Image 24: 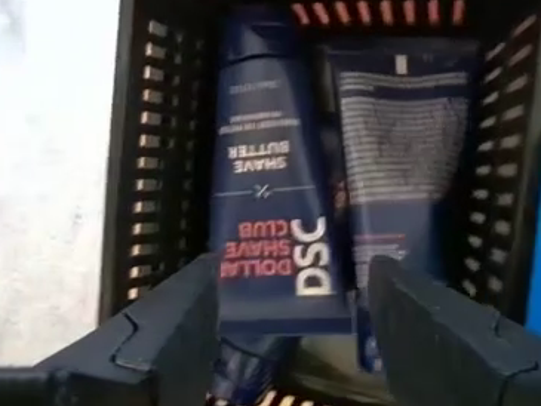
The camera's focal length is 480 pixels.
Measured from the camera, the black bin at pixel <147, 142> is 15cm away.
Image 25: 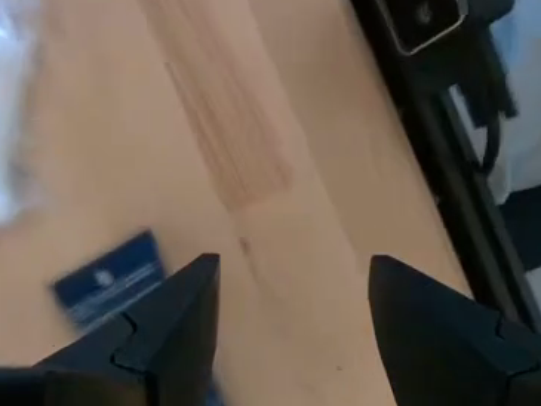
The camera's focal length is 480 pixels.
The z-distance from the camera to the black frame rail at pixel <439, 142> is 23cm.
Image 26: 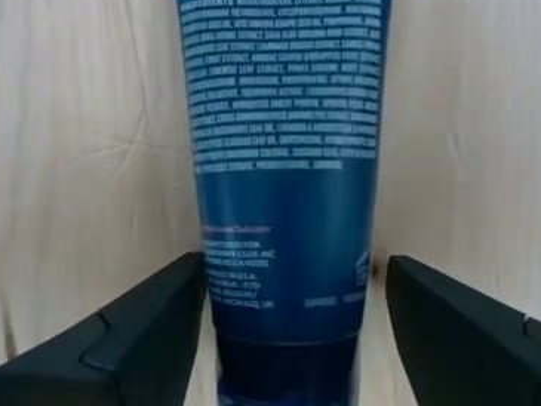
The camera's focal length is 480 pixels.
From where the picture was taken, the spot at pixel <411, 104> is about 10cm away.
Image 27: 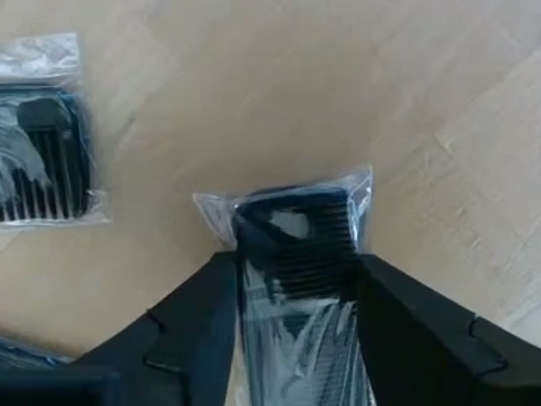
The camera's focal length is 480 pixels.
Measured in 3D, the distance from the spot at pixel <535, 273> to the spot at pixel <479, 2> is 6cm.
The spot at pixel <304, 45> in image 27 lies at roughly 9cm from the camera.
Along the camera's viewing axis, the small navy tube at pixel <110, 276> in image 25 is 19cm out.
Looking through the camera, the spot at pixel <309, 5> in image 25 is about 23cm away.
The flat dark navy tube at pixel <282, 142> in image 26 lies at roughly 8cm from the camera.
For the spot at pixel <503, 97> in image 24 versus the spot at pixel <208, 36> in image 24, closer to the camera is the spot at pixel <503, 97> in image 24.
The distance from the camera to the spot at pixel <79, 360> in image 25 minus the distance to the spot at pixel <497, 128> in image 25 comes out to -16cm.
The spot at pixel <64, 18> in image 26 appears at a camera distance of 9cm.
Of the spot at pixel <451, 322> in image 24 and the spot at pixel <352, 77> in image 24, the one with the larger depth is the spot at pixel <352, 77> in image 24.
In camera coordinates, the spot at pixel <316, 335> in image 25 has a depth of 22cm.
